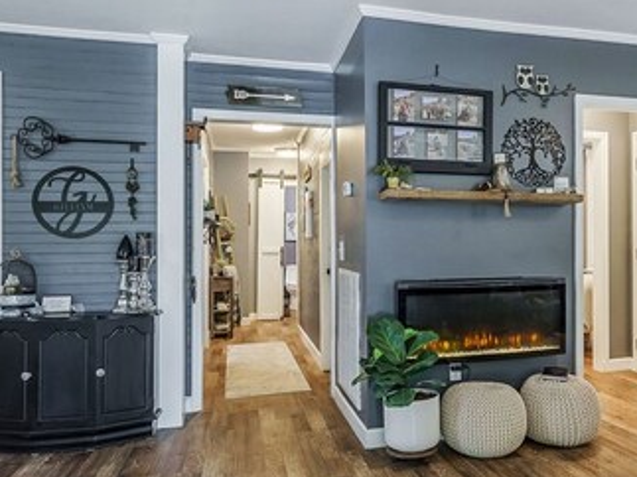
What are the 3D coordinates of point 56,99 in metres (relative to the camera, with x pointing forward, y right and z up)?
(4.25, -1.77, 0.96)

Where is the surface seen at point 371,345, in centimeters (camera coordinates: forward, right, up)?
(325, 33, -63)

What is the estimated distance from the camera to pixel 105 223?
4.24 meters

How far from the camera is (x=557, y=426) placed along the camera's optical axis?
10.4ft

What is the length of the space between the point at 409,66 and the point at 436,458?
243 cm

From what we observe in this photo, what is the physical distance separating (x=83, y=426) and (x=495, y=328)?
2.67 metres

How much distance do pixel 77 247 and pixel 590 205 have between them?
452cm

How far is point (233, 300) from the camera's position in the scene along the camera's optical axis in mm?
7893

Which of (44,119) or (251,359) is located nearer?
(44,119)

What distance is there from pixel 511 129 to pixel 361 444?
2.29 m

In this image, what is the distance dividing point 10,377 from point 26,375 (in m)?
0.10

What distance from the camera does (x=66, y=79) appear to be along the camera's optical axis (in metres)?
4.25

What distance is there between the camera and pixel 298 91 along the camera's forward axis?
4.60 meters

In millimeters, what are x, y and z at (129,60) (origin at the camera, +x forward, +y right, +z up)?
(4277, -1302, 1272)

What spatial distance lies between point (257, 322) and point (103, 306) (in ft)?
16.1

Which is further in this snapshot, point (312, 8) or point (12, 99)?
point (12, 99)

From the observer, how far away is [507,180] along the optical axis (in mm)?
3487

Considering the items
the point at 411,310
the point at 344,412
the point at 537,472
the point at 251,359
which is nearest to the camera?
the point at 537,472

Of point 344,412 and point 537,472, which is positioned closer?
point 537,472

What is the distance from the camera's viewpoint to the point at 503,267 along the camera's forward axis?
11.9 ft

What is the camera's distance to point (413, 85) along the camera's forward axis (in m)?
3.53

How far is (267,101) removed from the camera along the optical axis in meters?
4.52

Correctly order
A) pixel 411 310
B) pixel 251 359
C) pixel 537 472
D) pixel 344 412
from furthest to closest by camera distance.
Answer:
pixel 251 359
pixel 344 412
pixel 411 310
pixel 537 472
